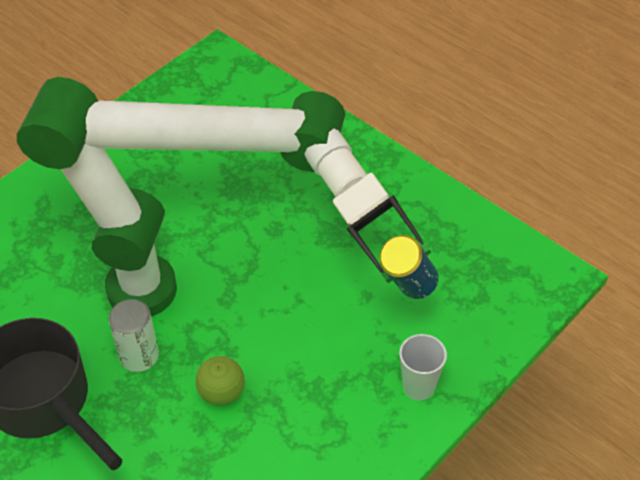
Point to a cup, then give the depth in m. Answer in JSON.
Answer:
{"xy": [421, 360], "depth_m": 1.797}

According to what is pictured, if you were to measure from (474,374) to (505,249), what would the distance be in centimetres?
27.3

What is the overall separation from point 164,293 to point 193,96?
51.5 centimetres

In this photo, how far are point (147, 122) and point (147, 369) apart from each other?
425mm

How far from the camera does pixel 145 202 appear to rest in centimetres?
178.3

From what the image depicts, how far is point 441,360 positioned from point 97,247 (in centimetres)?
57.7

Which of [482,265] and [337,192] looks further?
[482,265]

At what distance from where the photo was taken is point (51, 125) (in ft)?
5.131

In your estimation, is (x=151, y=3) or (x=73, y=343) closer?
(x=73, y=343)

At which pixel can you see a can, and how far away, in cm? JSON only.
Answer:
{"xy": [134, 335], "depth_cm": 174.3}

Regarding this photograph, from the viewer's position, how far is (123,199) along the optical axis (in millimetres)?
1723

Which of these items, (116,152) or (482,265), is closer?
(482,265)

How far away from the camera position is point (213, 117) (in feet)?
5.660

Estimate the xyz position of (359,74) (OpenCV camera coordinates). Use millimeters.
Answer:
(126, -526, 3515)

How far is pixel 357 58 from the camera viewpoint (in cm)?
356.1

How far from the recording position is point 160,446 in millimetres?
1745

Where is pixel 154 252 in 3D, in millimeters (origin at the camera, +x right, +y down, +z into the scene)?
(-276, 21, 1843)

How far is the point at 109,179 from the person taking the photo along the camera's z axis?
5.539 ft

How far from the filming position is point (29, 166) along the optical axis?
2116mm
